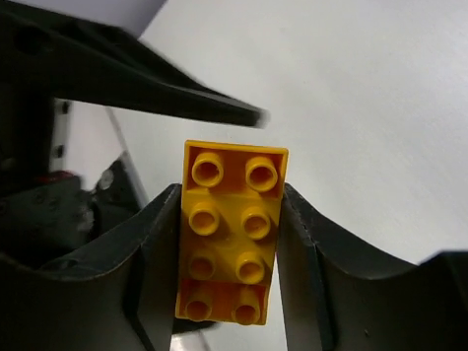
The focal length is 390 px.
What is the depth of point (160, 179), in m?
0.526
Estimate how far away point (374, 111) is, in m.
0.361
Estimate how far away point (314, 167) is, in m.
0.387
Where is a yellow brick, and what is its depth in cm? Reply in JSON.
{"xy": [233, 191], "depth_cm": 12.3}
